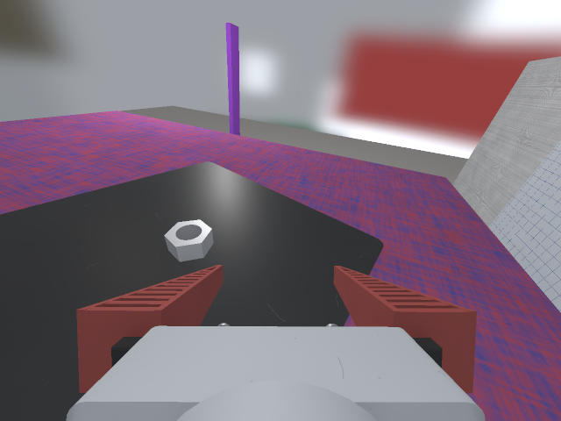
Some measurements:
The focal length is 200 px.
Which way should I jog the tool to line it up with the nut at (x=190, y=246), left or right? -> left
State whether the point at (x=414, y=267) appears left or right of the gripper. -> right
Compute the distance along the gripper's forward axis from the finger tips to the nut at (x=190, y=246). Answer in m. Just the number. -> 0.050
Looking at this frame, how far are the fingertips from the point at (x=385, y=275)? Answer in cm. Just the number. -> 13.3
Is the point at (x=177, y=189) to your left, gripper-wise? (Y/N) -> Y.
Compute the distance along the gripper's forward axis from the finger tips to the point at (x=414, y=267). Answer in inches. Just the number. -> 3.2
